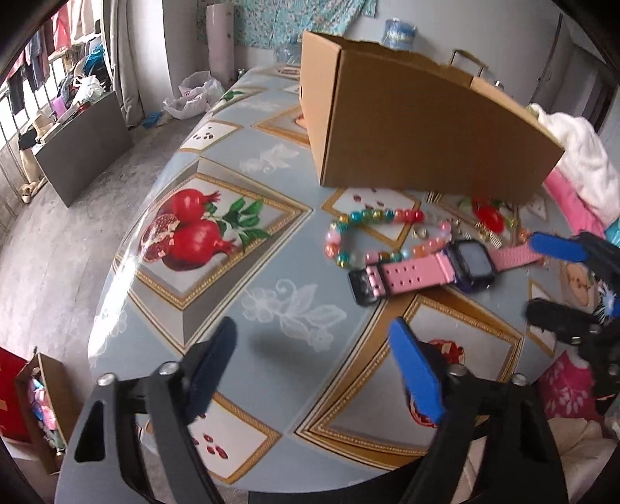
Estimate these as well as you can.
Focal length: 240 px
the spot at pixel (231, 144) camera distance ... 210 mm
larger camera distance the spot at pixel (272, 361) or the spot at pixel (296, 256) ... The spot at pixel (296, 256)
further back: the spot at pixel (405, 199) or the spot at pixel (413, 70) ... The spot at pixel (405, 199)
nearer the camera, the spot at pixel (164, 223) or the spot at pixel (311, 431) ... The spot at pixel (311, 431)
